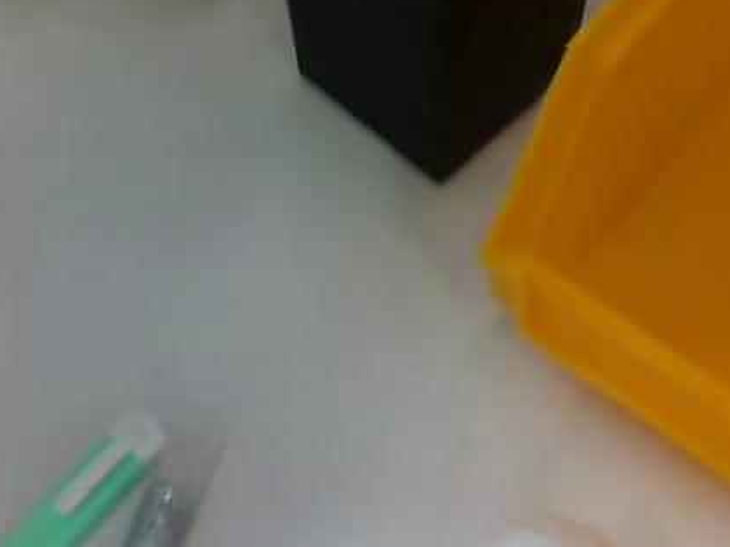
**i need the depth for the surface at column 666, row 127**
0.342 metres.

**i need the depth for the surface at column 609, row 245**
0.359 metres.

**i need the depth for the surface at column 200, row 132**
0.393 metres.

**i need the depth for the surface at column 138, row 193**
0.382 metres.

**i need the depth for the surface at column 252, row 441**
0.337 metres.

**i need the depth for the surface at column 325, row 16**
0.331 metres.

